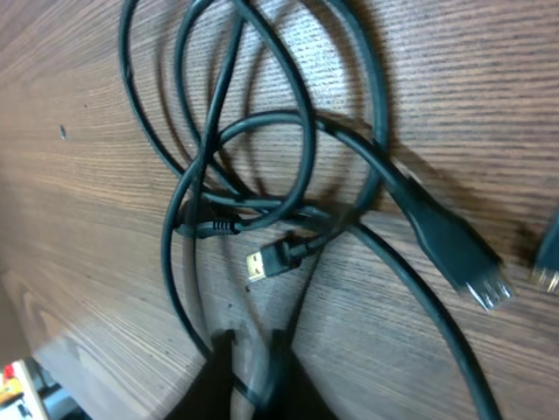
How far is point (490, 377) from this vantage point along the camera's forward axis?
140mm

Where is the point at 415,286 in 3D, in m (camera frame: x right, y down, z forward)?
(0.050, 0.028, 0.143)

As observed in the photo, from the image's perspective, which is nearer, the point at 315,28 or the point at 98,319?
the point at 315,28

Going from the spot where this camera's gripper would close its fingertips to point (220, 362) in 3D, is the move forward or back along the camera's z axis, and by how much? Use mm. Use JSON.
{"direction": "back", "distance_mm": 22}

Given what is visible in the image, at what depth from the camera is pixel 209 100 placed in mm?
181

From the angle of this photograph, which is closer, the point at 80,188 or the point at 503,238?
the point at 503,238

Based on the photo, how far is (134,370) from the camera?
1.245 feet

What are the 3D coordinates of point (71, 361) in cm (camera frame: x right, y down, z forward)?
(-31.4, 22.8, 54.8)

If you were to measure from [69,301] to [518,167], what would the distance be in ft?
1.579

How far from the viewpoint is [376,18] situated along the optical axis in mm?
122

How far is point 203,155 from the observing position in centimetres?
18.3

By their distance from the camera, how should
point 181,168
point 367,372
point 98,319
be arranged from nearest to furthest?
1. point 367,372
2. point 181,168
3. point 98,319

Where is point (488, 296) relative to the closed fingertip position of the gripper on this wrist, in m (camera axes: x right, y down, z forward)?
(0.072, -0.007, 0.029)

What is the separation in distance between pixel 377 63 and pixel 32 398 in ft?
7.279

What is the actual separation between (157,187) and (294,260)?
110 millimetres

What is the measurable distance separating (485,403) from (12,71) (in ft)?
1.352

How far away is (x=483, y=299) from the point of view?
0.407ft

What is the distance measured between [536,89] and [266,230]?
119mm

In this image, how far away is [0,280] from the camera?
696 mm

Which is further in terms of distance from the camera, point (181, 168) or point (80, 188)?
point (80, 188)

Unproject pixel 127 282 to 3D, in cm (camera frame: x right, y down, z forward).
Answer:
(-13.1, 6.2, 31.6)

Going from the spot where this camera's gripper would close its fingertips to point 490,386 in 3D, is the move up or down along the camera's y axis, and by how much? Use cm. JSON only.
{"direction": "down", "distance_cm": 3.0}

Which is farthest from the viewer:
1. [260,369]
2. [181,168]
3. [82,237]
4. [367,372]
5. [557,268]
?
[82,237]

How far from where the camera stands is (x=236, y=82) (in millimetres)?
167

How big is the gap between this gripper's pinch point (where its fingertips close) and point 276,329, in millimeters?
118

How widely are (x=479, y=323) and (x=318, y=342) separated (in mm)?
79

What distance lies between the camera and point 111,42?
21.5 cm
